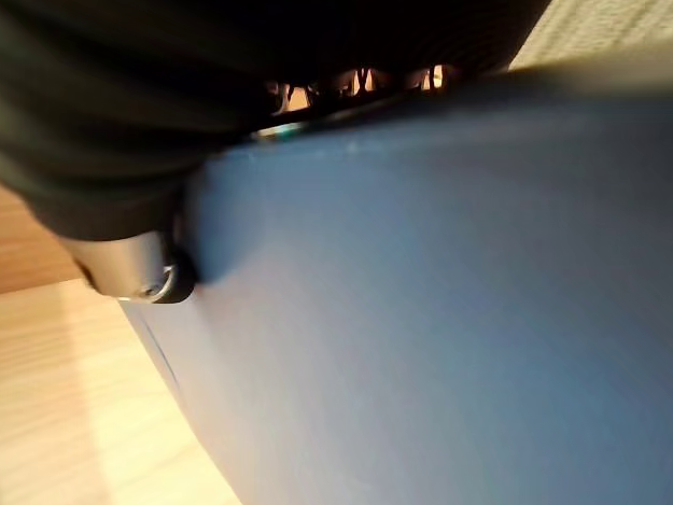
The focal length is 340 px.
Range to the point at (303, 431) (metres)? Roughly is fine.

The point at (303, 431) sits about 0.09 metres away.

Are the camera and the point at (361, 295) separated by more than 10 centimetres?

No.

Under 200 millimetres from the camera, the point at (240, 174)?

Yes.

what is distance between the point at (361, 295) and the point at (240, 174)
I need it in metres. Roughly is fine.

approx 0.03 metres

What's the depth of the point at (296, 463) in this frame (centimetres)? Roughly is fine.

11 centimetres.

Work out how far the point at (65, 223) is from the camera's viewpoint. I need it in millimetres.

68 millimetres from the camera.

